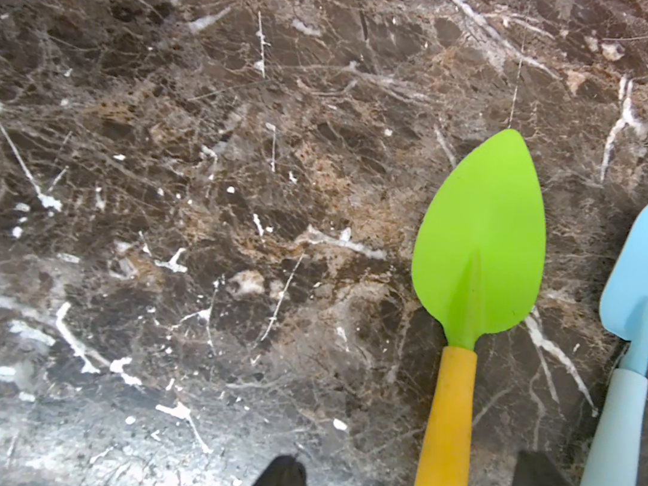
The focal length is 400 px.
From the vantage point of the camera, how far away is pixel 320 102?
22.1 cm

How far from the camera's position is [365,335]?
203 millimetres

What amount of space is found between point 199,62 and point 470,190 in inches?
5.97

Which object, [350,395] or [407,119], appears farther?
[407,119]

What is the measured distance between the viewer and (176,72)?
8.77 inches

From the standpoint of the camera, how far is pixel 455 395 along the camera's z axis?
181mm

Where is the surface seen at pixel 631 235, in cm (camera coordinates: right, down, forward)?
(17.0, -0.4, 19.2)

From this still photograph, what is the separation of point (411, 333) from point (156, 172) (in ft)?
0.475

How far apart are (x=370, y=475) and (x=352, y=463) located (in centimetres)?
1.1

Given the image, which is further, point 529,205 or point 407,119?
point 407,119

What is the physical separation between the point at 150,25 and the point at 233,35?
39mm

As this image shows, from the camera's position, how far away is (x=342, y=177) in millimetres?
215

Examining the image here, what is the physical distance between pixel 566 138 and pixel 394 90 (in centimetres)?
10.8

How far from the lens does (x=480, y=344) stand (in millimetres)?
202

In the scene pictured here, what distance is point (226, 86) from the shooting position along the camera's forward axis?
0.728 ft

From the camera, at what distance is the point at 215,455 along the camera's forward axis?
0.645 feet

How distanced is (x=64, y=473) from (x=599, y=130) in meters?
0.317

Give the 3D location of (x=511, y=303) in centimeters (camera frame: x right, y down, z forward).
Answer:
(10.1, 3.0, 19.9)

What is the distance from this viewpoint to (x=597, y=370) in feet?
0.655

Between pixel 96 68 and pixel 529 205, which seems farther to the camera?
pixel 96 68

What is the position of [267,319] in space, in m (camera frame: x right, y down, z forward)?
(-0.025, 0.035, 0.205)
